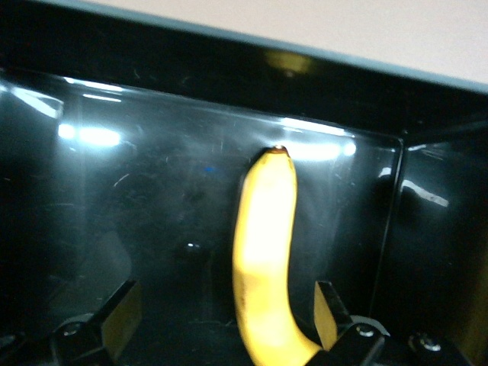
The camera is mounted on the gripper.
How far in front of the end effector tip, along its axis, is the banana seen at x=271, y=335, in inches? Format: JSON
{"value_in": 1.0}
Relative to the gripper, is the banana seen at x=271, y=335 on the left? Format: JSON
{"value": false}
